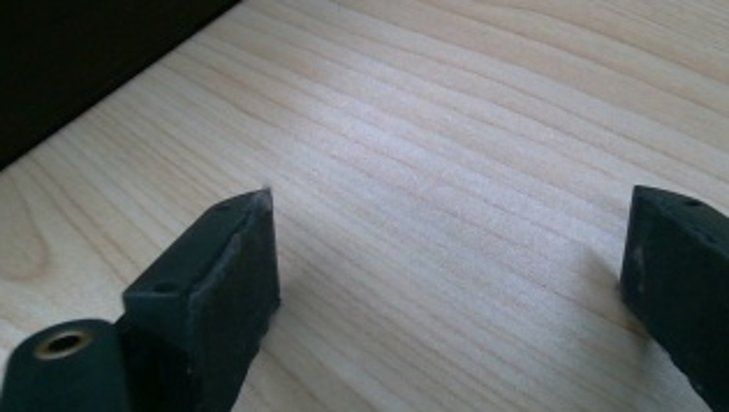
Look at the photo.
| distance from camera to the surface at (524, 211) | 11.1cm |
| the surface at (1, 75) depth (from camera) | 11.2cm |
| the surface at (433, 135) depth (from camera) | 12.2cm |
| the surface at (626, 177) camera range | 11.3cm |
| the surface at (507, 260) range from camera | 10.6cm |
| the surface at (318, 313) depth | 10.4cm |
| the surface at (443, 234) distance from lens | 11.0cm |
